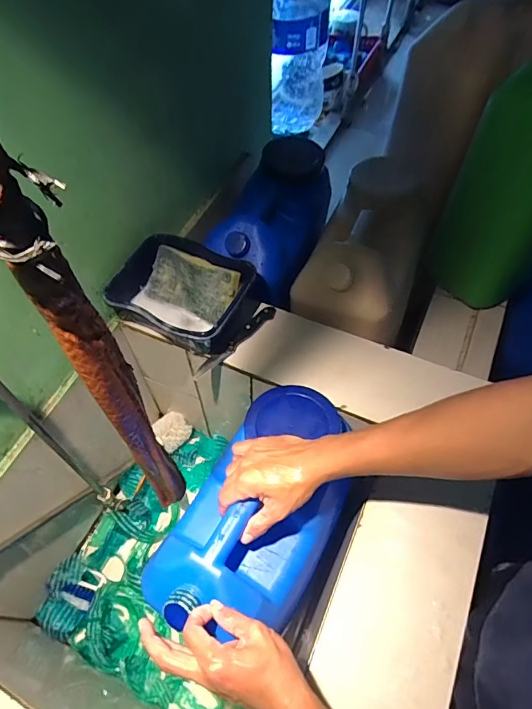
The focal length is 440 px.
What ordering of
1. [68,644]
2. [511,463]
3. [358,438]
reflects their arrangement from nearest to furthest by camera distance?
[511,463], [358,438], [68,644]

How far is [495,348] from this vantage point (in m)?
0.906

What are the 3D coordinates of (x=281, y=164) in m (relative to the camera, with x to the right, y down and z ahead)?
(0.024, -0.350, 0.850)

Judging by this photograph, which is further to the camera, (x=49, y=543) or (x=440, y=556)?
(x=49, y=543)

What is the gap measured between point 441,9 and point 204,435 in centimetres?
181.4

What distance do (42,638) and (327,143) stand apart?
1.479 m

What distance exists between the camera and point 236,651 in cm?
38.2

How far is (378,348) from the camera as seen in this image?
2.347 feet

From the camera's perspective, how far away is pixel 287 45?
1115mm

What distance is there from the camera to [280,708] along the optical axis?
1.174ft

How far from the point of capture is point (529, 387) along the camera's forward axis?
0.391m

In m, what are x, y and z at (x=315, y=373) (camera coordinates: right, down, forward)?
(0.074, 0.032, 0.688)

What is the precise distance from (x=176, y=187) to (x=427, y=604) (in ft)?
2.563

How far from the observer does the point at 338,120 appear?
137.1cm

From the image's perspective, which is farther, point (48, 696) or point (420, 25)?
point (420, 25)

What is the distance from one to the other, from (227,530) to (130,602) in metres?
0.480

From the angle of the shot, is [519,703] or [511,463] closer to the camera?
[519,703]

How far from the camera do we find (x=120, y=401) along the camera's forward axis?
361 mm

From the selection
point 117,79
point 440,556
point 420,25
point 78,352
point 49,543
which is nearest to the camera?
point 78,352

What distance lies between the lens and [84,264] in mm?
721

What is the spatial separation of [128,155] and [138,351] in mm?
327

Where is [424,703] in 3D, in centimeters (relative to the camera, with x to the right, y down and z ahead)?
(16.3, 36.4, 44.9)

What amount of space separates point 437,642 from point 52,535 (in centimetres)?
71.8
